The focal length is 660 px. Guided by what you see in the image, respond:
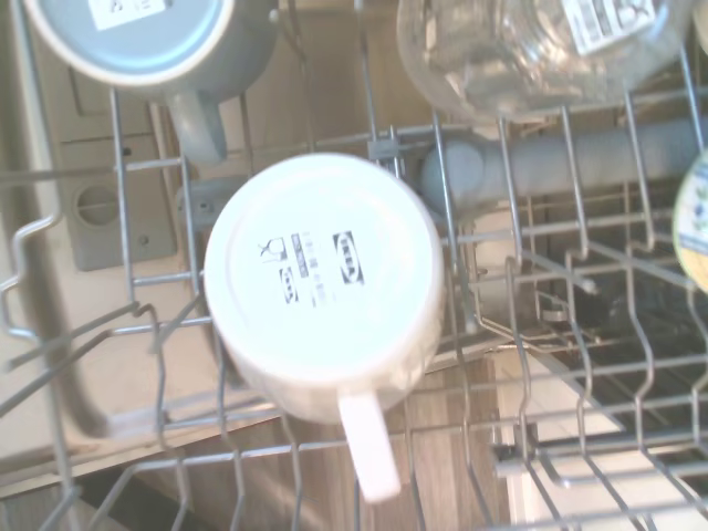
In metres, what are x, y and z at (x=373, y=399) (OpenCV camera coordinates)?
(0.003, 0.048, 0.242)

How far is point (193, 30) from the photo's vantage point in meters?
0.24

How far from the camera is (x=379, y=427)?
246mm

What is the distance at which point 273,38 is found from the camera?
304 millimetres

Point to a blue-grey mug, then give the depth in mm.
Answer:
(145,40), 241 mm

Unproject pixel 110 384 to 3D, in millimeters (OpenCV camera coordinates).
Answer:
(-207, 94, 544)

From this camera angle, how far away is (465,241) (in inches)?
12.95

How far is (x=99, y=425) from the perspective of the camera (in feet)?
1.80

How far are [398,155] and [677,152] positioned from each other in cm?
13.6

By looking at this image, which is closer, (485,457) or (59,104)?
(59,104)

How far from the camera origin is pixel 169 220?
538 millimetres

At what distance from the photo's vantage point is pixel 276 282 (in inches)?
9.23

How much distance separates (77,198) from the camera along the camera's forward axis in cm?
52.0

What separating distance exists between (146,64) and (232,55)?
37 millimetres

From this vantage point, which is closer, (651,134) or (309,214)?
(309,214)

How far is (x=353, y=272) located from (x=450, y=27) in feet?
0.33

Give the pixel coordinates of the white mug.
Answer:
(326, 282)

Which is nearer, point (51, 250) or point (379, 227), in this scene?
point (379, 227)

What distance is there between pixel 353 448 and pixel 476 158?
0.541ft

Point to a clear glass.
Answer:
[521,49]
